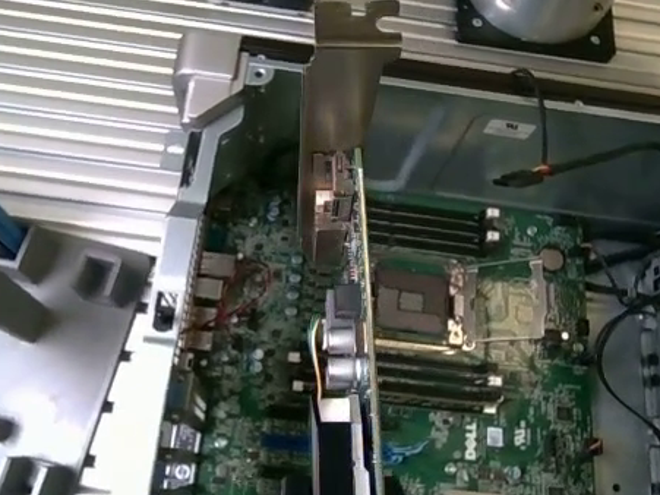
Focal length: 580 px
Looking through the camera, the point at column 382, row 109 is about 38.0 cm away.
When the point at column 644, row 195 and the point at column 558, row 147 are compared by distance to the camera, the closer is the point at column 558, row 147.
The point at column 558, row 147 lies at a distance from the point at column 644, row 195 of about 10.9 cm.
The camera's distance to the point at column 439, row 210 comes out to 47.8 cm.
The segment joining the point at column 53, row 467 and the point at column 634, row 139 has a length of 43.4 cm.
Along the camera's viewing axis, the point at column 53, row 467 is 36.8 cm out.
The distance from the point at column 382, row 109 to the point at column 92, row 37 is 31.3 cm.
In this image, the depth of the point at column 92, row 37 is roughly 53.0 cm.
